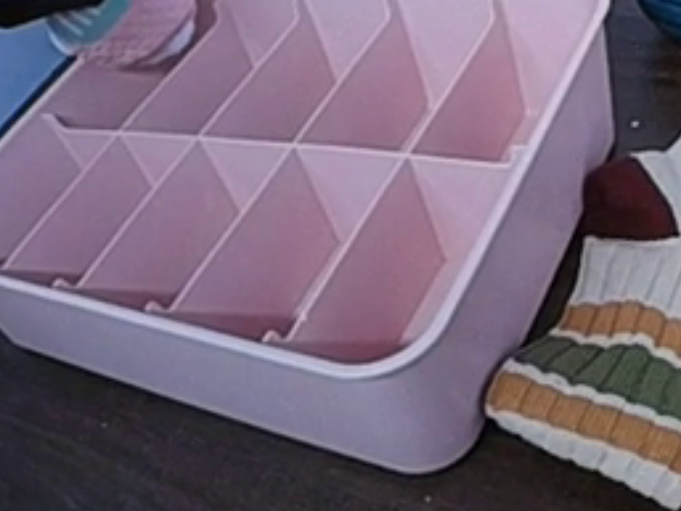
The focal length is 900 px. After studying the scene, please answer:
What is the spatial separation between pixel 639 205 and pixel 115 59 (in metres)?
0.30

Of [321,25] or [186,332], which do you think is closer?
[186,332]

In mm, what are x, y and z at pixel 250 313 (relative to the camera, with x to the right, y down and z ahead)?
(-40, 26, 397)

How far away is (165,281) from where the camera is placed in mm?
431

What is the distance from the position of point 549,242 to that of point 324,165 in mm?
107

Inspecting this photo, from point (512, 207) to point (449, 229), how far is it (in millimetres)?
74

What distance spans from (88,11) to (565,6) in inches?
9.60

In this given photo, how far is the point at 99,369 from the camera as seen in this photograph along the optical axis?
43.2cm

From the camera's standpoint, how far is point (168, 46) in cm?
50.5

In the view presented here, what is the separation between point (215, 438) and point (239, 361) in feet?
0.29

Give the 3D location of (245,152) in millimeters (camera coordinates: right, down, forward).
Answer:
(-45, -49, 426)

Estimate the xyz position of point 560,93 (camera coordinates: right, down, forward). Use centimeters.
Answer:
(8.7, -6.4, 34.5)

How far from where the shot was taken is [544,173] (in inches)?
13.51

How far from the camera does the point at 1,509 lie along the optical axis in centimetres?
40.3

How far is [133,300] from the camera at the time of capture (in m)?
0.41

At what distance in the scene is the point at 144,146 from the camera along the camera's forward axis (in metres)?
0.47

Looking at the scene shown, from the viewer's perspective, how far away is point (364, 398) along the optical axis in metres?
0.30

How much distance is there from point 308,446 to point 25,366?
189 mm

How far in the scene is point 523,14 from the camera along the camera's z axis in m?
0.43
